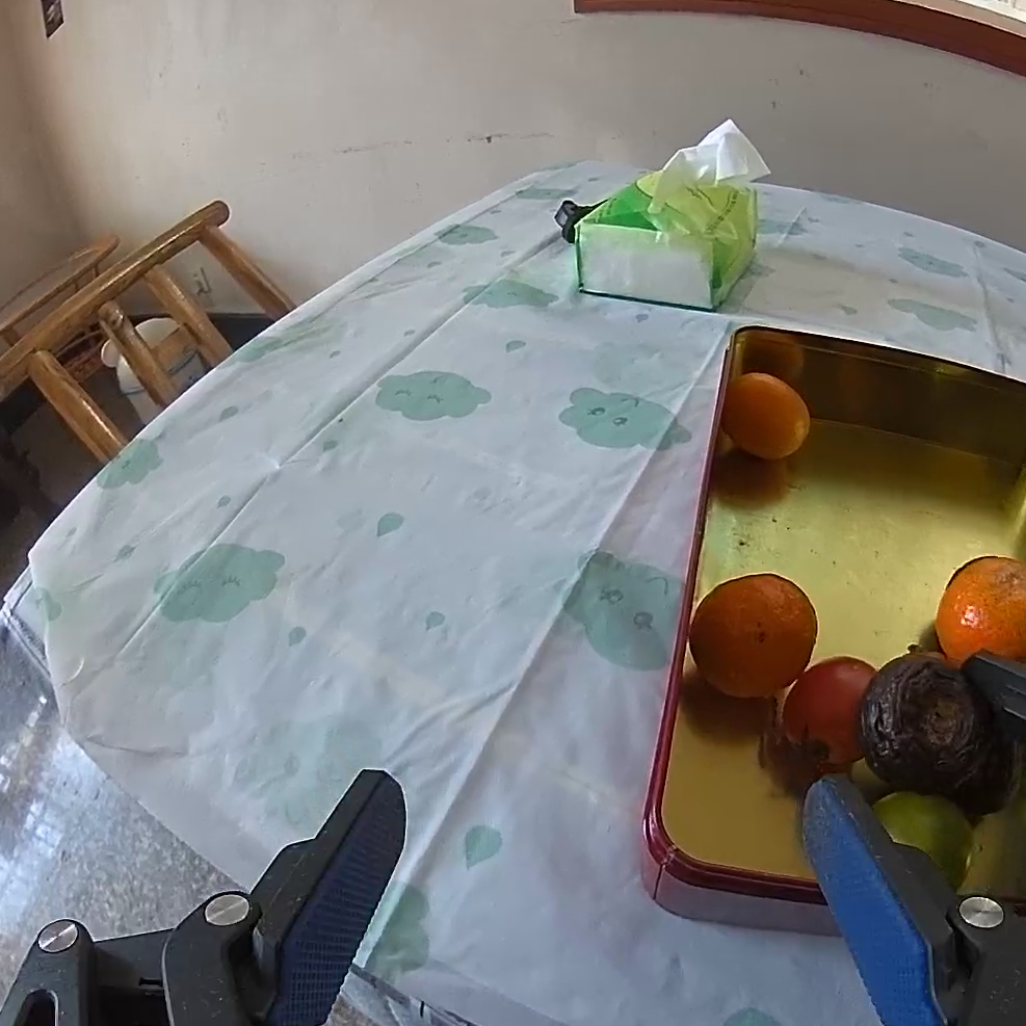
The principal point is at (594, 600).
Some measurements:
Query: how far is the tangerine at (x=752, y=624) from the camera along each axis (x forward, y left, z up)? give three numbers in cm.
Result: (17.7, -4.2, -0.5)
